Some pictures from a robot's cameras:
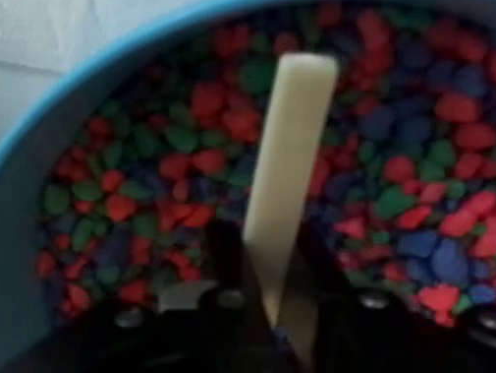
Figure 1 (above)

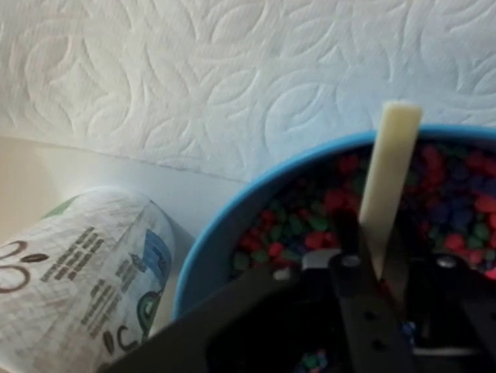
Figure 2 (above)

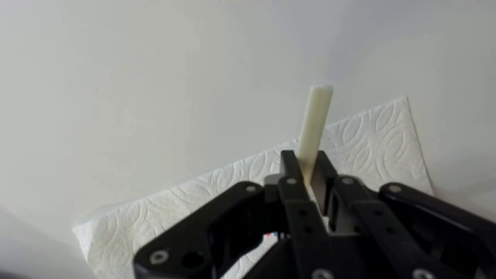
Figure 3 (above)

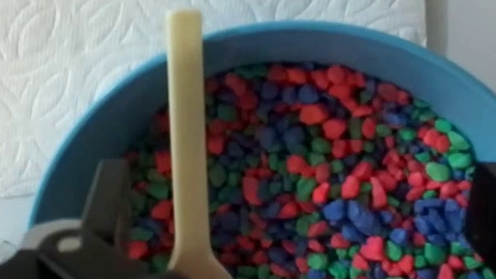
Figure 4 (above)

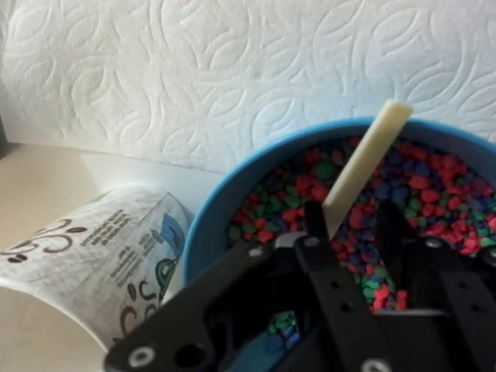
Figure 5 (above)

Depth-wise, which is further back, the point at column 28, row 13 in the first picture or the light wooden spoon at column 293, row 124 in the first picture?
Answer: the point at column 28, row 13 in the first picture
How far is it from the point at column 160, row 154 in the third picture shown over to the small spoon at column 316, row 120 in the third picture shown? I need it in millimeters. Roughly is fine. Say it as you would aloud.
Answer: one hundred twenty-seven millimetres
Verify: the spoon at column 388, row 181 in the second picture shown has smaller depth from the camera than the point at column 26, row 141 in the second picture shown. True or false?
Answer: true
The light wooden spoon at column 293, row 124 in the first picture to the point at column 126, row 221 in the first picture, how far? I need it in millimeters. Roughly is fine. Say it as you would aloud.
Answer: sixty-one millimetres
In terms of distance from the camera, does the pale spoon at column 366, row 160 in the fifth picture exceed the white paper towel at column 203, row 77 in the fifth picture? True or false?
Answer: false
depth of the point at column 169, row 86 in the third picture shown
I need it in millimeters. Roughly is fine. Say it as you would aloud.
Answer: two hundred six millimetres
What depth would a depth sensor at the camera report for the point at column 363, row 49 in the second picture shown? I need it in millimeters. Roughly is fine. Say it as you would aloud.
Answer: one hundred eighty-four millimetres
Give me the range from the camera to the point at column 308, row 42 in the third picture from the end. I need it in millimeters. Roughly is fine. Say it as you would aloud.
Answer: two hundred four millimetres
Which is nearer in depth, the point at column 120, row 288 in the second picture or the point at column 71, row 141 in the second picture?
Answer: the point at column 120, row 288 in the second picture
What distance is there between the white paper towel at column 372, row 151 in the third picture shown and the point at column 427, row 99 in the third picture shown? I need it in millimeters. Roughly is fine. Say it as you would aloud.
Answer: fifty-six millimetres
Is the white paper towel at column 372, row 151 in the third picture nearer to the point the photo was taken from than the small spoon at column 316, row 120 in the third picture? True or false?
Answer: false
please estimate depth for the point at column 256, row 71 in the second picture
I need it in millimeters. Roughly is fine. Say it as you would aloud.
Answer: one hundred ninety-four millimetres
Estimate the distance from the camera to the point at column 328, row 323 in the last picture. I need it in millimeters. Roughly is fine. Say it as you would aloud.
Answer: eighty-one millimetres
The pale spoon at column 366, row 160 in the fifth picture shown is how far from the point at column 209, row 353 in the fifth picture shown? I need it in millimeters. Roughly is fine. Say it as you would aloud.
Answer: eighty-eight millimetres
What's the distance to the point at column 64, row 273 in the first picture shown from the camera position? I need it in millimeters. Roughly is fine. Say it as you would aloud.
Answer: one hundred eighty-six millimetres
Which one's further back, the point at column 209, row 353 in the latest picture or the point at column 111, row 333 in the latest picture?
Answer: the point at column 111, row 333 in the latest picture
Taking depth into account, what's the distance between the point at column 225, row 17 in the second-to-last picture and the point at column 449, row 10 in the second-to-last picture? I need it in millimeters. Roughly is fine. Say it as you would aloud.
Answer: eighty-six millimetres
